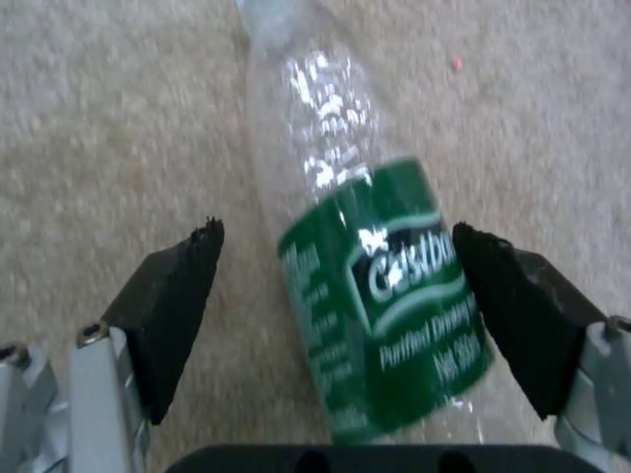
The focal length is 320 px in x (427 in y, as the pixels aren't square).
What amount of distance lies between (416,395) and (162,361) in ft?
0.231

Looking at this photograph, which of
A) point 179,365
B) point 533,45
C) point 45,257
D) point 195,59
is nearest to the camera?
point 179,365

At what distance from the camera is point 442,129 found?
0.655ft

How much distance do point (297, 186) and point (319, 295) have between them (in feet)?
0.101

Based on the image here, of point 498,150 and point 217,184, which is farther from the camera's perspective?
point 498,150

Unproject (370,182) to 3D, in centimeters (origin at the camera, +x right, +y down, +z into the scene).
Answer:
(1.7, -1.3, 10.5)

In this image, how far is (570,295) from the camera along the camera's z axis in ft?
0.282

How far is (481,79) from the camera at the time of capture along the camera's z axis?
0.731ft

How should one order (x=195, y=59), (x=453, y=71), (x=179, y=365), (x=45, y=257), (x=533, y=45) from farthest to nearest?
(x=533, y=45) → (x=453, y=71) → (x=195, y=59) → (x=45, y=257) → (x=179, y=365)

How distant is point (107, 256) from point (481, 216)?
0.197 m

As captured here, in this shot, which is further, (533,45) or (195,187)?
(533,45)

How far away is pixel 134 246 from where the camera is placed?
0.127 meters

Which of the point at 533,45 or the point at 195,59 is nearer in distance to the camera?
the point at 195,59

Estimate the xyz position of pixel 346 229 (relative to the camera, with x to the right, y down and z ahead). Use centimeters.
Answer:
(0.9, -0.2, 10.2)

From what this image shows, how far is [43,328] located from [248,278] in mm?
73

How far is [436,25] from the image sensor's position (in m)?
0.217

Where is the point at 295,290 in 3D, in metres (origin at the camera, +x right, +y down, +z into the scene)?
(-0.008, 0.014, 0.111)

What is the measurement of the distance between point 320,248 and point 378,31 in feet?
0.461

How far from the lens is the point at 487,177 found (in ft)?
0.673

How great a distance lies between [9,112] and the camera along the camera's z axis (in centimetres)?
12.2

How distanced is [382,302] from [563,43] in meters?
0.290

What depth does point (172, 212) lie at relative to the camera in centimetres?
13.5

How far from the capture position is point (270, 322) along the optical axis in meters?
0.139
